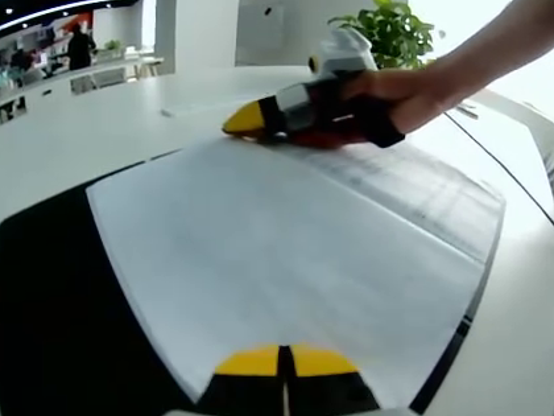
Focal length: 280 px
<question>Tell me which of the spot at pixel (x=60, y=91) and the spot at pixel (x=124, y=289) is more distant from the lens.</question>
<answer>The spot at pixel (x=60, y=91).</answer>
<question>How far away does the spot at pixel (x=377, y=54) sit from the point where this was shot?</question>
<answer>28.9 inches.</answer>
<question>Say the depth of the spot at pixel (x=215, y=226).</question>
<answer>7.5 inches.</answer>
<question>Quick sanity check: the spot at pixel (x=492, y=102) more than 30 inches out from the camera? Write 1 for yes and 0 for no.</question>
<answer>1</answer>
<question>distance from camera to the spot at pixel (x=404, y=255)?</question>
<answer>6.7 inches.</answer>
<question>What's the length of the vector from the spot at pixel (x=404, y=255) to the spot at pixel (x=377, y=54)?</question>
<answer>31.3 inches.</answer>
<question>Is the spot at pixel (x=439, y=264) more than 3 inches from where the picture was taken? Write 1 for yes and 0 for no.</question>
<answer>1</answer>
